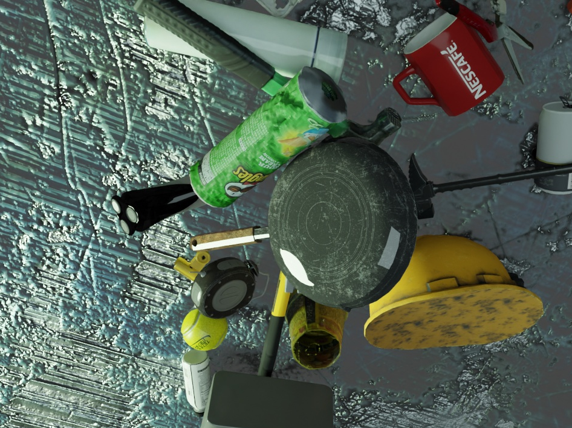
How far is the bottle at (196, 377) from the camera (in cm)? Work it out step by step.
Edges: (194, 349), (200, 413)
Actual size parallel to the image plane ≈ 10.2 cm
Apparent size = sqrt((200 - 194)^2 + (413 - 349)^2) = 64 px
Focal length ≈ 550 px
Depth = focal length * actual size / apparent size = 550 * 10.2 / 64 = 87.7 cm
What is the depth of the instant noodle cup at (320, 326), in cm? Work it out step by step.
Edges: (308, 298), (308, 369)
Actual size parallel to the image plane ≈ 10.4 cm
Apparent size = 369 - 298 = 71 px
Depth = focal length * actual size / apparent size = 550 * 10.4 / 71 = 80.6 cm
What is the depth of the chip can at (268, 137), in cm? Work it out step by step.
Edges: (203, 202), (337, 85)
Actual size parallel to the image plane ≈ 21.0 cm
Apparent size = sqrt((337 - 203)^2 + (202 - 85)^2) = 178 px
Depth = focal length * actual size / apparent size = 550 * 21.0 / 178 = 64.9 cm
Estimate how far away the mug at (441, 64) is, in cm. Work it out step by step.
Edges: (404, 100), (484, 41)
Actual size parallel to the image plane ≈ 12.2 cm
Apparent size = sqrt((484 - 404)^2 + (100 - 41)^2) = 99 px
Depth = focal length * actual size / apparent size = 550 * 12.2 / 99 = 67.8 cm
